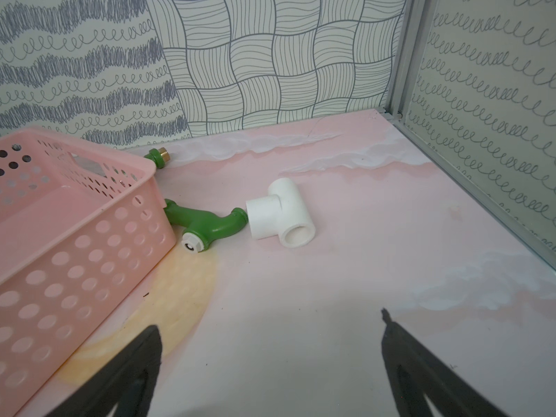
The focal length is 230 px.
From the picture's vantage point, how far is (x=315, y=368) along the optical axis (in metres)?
0.162

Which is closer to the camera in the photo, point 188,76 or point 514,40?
point 514,40

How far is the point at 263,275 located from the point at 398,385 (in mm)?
139

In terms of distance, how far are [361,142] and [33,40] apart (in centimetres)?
52.5

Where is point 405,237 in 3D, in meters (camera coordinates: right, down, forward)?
(0.123, 0.026, 0.233)

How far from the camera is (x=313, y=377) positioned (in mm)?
159

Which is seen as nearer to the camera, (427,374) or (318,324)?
(427,374)

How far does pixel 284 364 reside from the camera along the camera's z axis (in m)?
0.165

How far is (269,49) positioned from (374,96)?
0.225 m

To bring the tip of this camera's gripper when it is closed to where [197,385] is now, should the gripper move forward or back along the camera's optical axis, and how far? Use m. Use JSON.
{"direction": "forward", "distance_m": 0.063}

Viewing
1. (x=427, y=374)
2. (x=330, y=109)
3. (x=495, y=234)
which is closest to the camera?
(x=427, y=374)

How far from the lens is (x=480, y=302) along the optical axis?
18.6cm

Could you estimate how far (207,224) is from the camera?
0.767 feet

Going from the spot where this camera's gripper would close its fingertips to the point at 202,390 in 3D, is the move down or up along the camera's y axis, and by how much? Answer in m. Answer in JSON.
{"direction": "down", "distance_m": 0.065}

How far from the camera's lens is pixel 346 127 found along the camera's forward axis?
0.402 meters

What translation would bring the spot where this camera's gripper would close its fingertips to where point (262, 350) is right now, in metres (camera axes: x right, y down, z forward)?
(-0.009, 0.047, 0.076)

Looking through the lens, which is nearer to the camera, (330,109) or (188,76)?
(188,76)

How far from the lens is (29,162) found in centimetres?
29.3

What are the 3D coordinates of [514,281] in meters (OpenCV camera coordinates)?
(0.189, 0.054, 0.195)

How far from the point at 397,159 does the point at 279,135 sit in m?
0.189

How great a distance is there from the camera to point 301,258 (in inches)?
8.83

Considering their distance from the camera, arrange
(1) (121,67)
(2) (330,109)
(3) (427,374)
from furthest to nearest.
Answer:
(2) (330,109)
(1) (121,67)
(3) (427,374)

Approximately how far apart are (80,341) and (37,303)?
0.180 feet

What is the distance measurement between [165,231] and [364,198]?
0.720ft

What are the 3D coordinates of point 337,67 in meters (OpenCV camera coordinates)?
(0.109, -0.242, 0.432)

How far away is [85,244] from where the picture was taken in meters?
0.163

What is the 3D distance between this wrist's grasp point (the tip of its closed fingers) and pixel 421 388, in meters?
0.052
